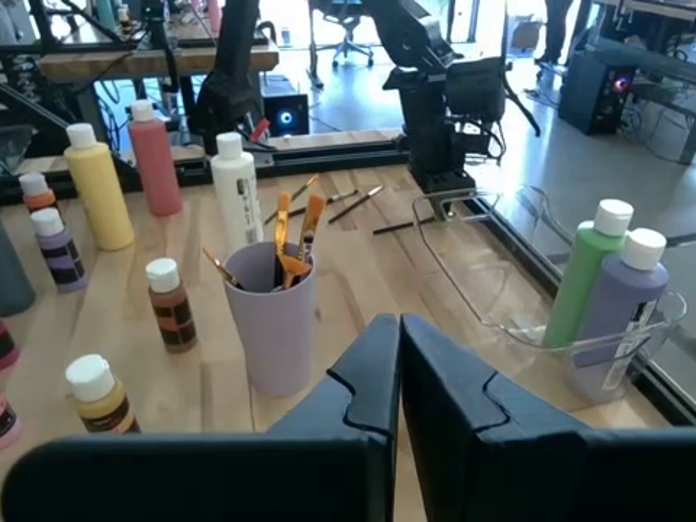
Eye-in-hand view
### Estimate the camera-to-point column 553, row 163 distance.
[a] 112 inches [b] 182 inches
a

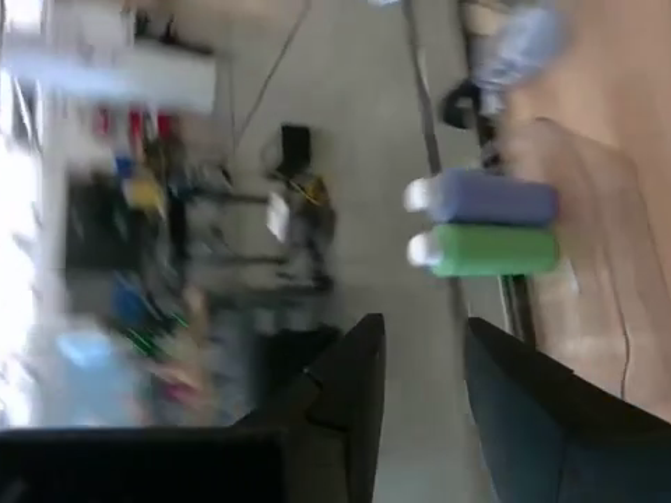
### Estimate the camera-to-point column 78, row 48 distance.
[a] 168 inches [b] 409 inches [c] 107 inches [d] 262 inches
a

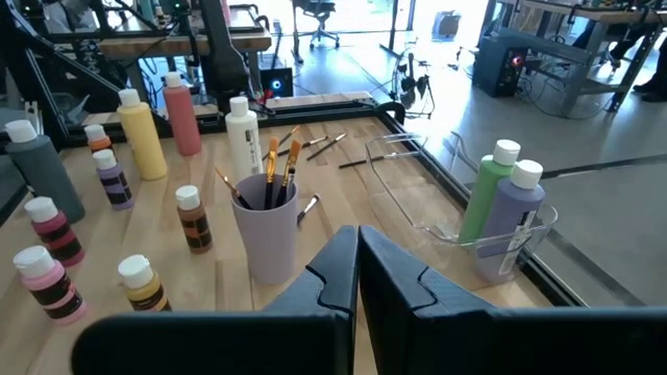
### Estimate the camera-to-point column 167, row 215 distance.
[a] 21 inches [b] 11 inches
a

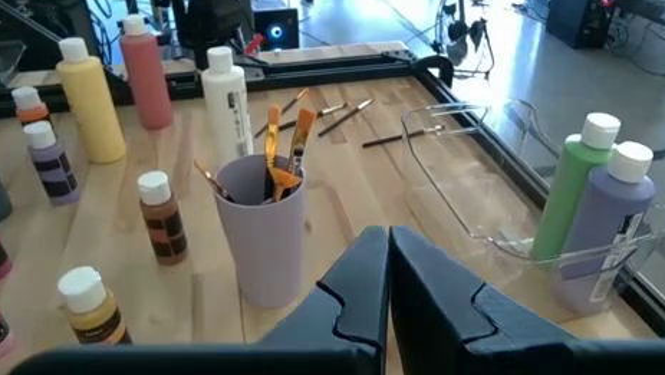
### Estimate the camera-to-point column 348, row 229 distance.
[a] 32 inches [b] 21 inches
b

